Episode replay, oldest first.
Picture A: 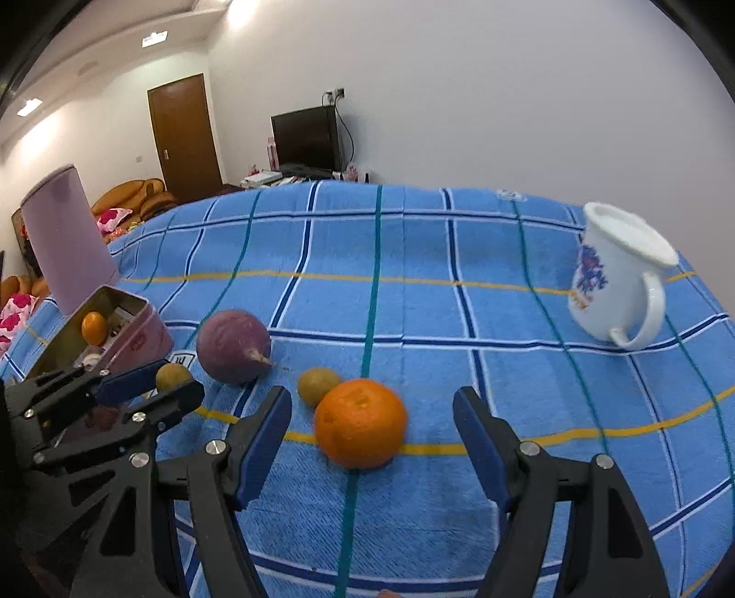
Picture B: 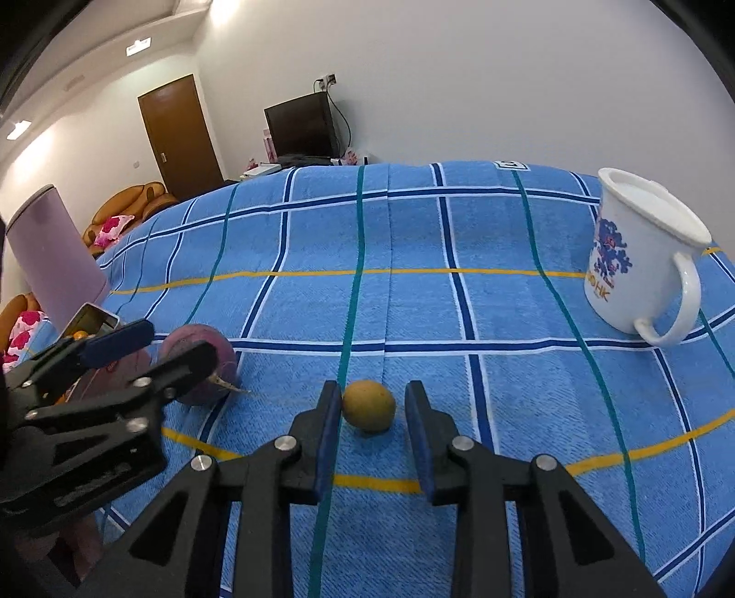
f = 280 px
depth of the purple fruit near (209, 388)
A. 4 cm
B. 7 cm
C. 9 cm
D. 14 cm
D
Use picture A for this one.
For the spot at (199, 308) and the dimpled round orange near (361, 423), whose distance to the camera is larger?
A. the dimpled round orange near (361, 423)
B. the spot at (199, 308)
B
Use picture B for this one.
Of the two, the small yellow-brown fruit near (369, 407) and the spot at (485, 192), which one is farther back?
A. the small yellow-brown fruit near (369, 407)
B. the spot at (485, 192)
B
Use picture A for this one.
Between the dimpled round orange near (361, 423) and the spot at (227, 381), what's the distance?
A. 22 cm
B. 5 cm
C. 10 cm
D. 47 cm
C
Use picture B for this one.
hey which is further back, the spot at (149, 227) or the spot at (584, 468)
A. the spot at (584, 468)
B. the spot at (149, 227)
B
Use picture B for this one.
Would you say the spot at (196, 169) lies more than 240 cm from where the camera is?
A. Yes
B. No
A
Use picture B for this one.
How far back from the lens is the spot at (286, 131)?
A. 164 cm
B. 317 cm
A
